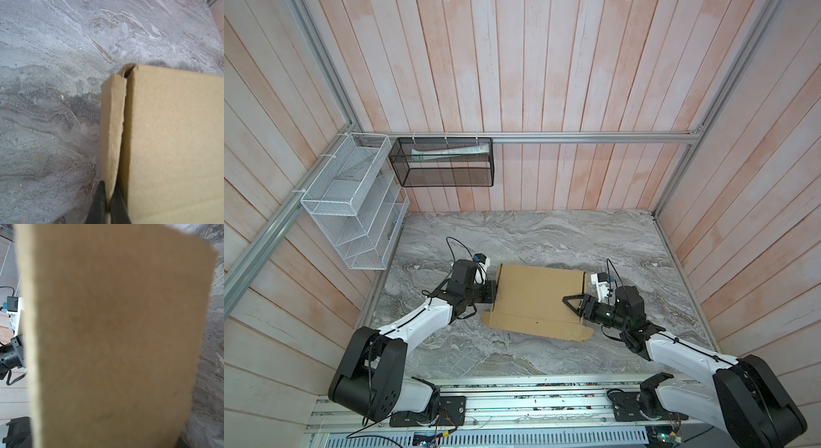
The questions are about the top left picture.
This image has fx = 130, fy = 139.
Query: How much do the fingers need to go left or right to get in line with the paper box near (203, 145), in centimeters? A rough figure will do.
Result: Probably 7 cm to the right.
